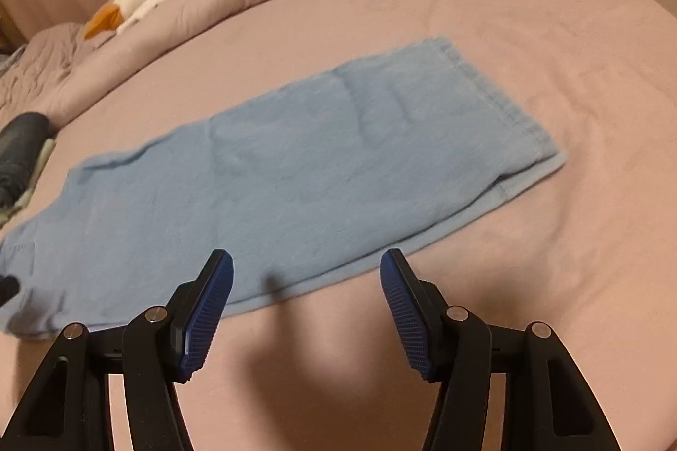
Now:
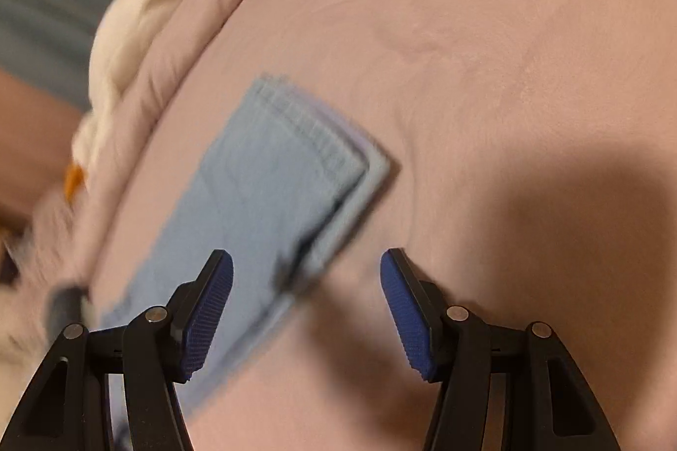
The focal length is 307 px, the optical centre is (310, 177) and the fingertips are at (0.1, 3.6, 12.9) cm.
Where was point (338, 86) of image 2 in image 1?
[516, 90]
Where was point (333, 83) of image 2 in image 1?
[512, 85]
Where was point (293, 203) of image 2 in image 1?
[491, 145]
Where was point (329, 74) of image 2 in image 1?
[508, 77]
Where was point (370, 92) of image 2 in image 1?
[545, 110]
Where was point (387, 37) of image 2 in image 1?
[560, 84]
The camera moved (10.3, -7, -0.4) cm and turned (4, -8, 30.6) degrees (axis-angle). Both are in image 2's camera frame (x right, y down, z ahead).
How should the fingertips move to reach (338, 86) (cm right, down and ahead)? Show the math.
Same point in image 1: (516, 90)
Lens distortion: too large to triangulate
Depth ≈ 15.5 cm
Right of the camera ≈ 1.5 cm
Down from the camera ≈ -4.8 cm
From the fingertips = (right, down, depth) - fingertips = (1.5, -4.8, 15.5) - (0.1, 3.6, 12.9) = (1.4, -8.4, 2.6) cm
If I closed now, would that point be between the fingertips? no
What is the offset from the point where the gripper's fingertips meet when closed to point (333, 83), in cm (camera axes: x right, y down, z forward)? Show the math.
Same point in image 1: (512, 85)
Lens distortion: too large to triangulate
Depth ≈ 15.8 cm
Right of the camera ≈ 1.2 cm
Down from the camera ≈ -5.0 cm
From the fingertips = (right, down, depth) - fingertips = (1.2, -5.0, 15.8) - (0.1, 3.6, 12.9) = (1.1, -8.6, 2.9) cm
If I closed now, would that point be between the fingertips? no
